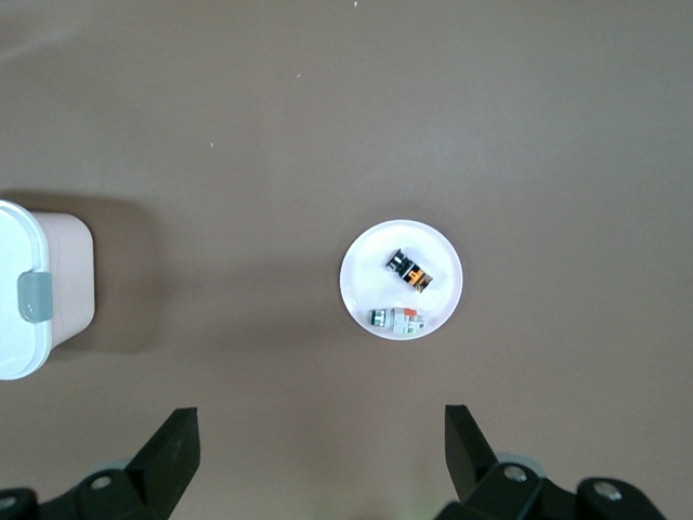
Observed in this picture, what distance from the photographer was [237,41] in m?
0.621

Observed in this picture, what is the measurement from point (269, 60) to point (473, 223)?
0.394 m

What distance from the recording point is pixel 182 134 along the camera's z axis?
2.119ft

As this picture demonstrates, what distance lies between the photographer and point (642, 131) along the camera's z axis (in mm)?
606

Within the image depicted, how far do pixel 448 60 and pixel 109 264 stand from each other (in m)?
0.621

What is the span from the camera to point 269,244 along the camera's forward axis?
2.175ft

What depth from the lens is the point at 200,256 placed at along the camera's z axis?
0.672 metres

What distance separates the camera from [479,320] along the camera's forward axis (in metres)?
0.660

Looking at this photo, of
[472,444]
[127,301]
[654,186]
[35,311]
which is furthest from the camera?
[127,301]

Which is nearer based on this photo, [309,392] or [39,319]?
[39,319]

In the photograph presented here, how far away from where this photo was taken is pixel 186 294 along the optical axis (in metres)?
0.682

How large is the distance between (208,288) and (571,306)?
575 mm

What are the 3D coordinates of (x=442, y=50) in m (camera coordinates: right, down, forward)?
(0.136, -0.308, 0.606)

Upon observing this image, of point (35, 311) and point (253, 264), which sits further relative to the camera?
point (253, 264)

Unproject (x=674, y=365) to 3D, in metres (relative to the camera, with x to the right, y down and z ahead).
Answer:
(0.510, 0.163, 0.651)

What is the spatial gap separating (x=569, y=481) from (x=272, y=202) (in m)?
0.669

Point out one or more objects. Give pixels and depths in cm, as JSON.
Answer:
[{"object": "orange switch", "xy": [412, 270], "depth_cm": 62.1}, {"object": "small white plate", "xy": [363, 260], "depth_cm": 65.2}, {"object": "green cap", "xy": [395, 321], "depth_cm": 63.1}]

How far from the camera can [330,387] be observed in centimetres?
69.1
